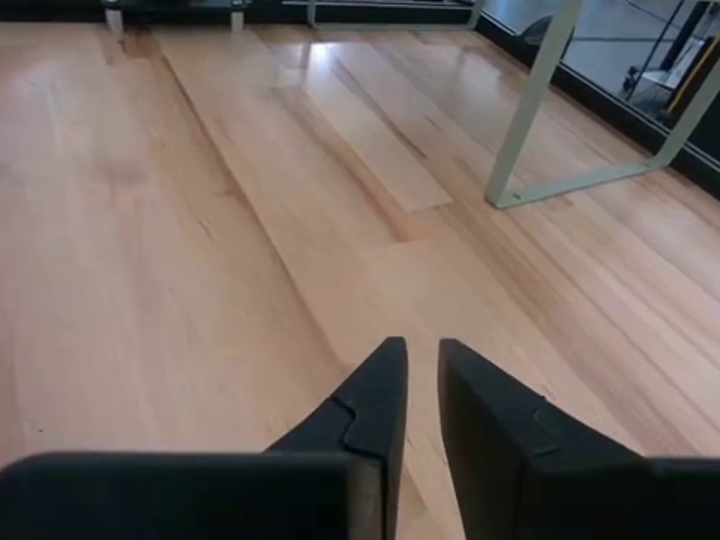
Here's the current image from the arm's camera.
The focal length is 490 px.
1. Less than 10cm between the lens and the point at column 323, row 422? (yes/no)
Yes.
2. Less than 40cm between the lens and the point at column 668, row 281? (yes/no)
Yes.
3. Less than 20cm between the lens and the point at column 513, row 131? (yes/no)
No.
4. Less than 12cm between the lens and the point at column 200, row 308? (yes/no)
No.
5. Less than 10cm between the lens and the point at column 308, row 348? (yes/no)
No.
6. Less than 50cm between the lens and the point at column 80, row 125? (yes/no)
Yes.
